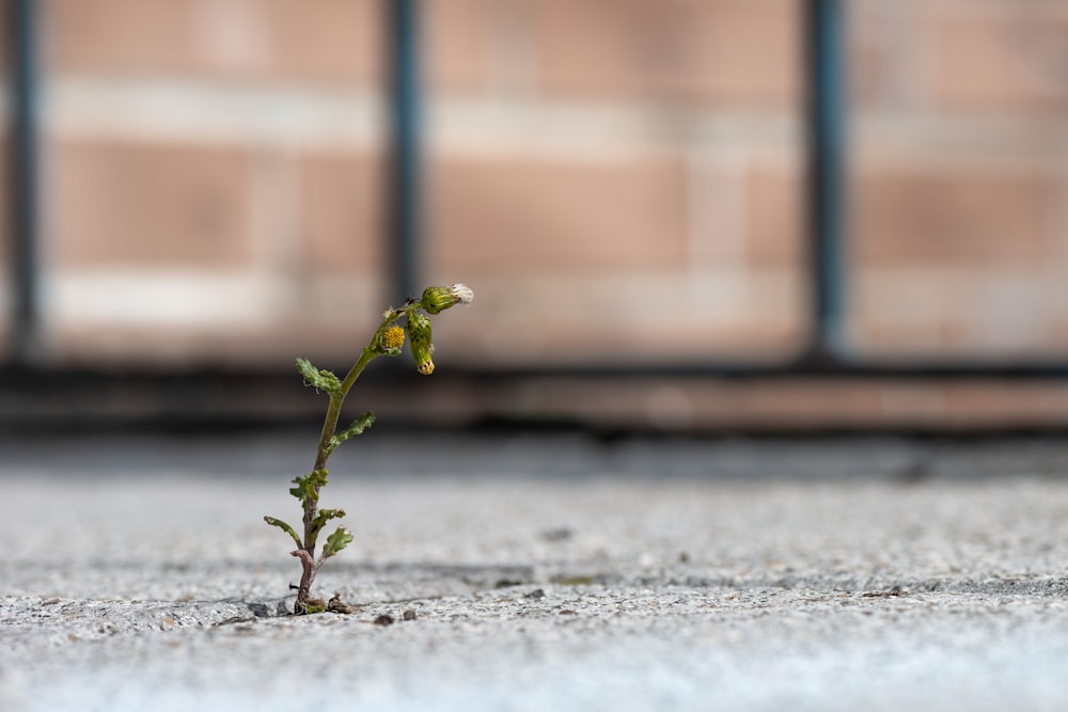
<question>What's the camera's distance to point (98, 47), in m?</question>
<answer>1.50 meters.</answer>
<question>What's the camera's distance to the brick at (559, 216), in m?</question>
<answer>1.67 meters.</answer>
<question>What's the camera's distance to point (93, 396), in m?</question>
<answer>1.02 meters.</answer>
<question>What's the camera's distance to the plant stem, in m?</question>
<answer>0.53 meters.</answer>
